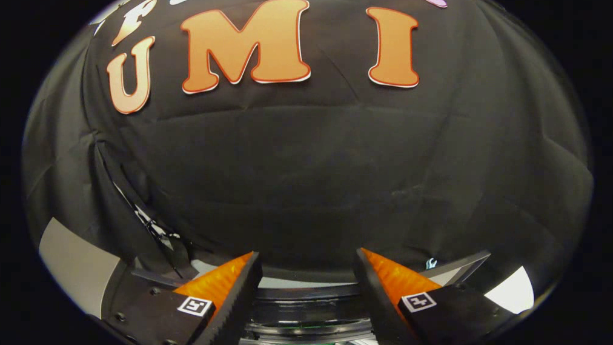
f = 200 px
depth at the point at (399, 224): 0.79 m
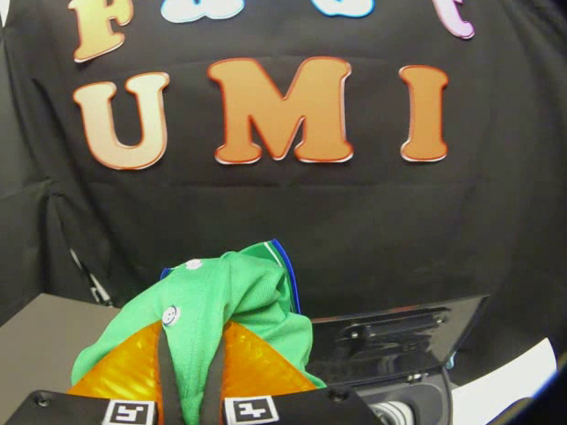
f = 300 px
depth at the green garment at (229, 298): 0.13 m
